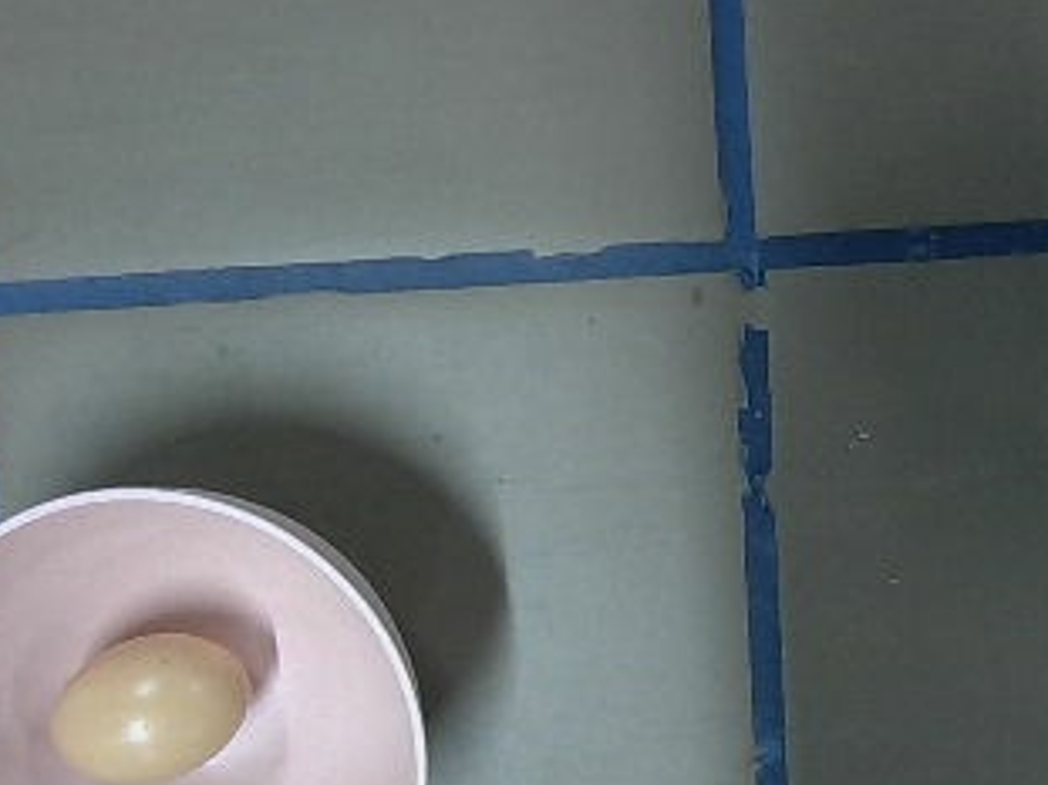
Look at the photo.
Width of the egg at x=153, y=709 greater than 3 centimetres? yes
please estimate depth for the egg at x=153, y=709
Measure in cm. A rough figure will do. Depth: 45 centimetres.
